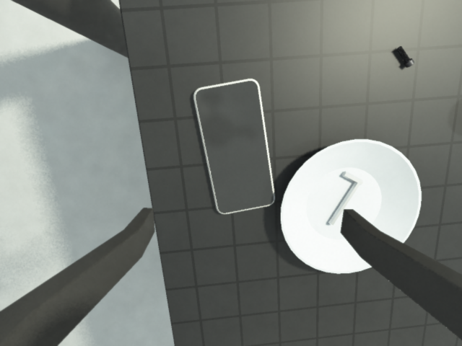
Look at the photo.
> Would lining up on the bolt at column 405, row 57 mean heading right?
yes
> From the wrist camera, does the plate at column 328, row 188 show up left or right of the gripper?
Going by the photo, right.
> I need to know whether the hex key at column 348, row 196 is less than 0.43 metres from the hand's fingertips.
yes
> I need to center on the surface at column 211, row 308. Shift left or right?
Left, I think.
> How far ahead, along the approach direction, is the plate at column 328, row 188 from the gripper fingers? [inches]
7.5 inches along the approach axis.
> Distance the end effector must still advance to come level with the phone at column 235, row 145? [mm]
Roughly 183 millimetres.
